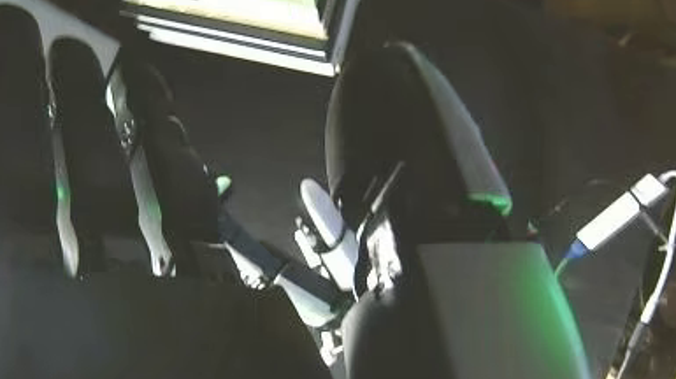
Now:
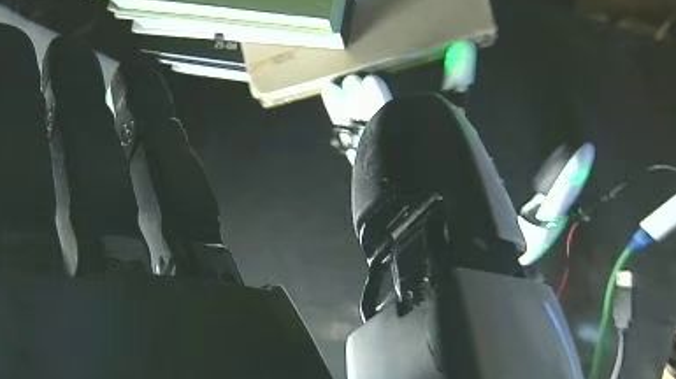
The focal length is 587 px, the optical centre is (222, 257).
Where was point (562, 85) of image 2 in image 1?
[529, 85]
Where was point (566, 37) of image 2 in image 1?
[535, 39]
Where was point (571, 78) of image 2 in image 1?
[538, 79]
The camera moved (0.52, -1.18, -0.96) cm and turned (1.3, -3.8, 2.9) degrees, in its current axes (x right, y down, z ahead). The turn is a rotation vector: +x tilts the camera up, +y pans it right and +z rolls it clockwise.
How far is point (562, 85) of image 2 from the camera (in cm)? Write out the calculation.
Same point in image 1: (529, 85)
Lens distortion: small
With the camera's turn undone = (529, 85) rotated by (-1.3, 3.8, -2.9) degrees = (569, 76)
Shift in y = 76 - 85 = -9 px, too small to triangulate
Depth ~ 105.0 cm
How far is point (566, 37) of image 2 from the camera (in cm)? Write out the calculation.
Same point in image 1: (535, 39)
Lens distortion: small
With the camera's turn undone = (535, 39) rotated by (-1.3, 3.8, -2.9) degrees = (572, 29)
Shift in y = 29 - 37 = -8 px, too small to triangulate
Depth ~ 105.6 cm
